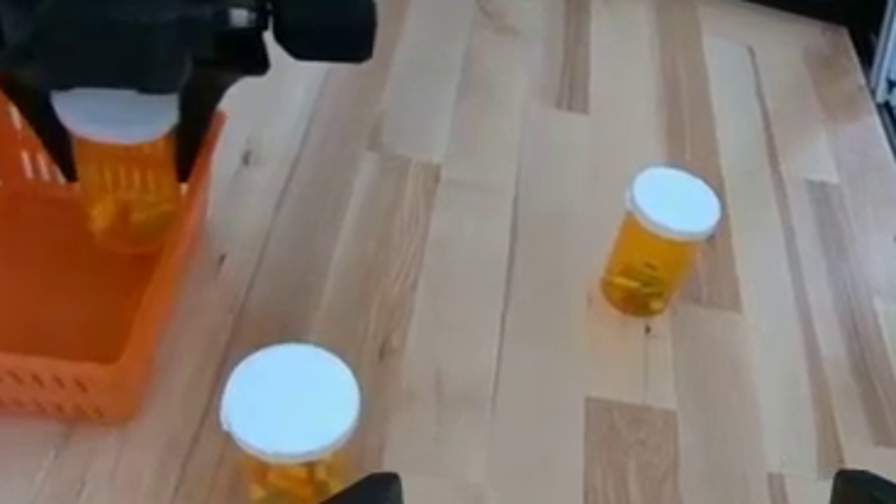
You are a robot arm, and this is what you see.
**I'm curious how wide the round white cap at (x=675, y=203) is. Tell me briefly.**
roughly 1.8 in

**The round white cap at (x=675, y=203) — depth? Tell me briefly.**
It's 14.8 in away.

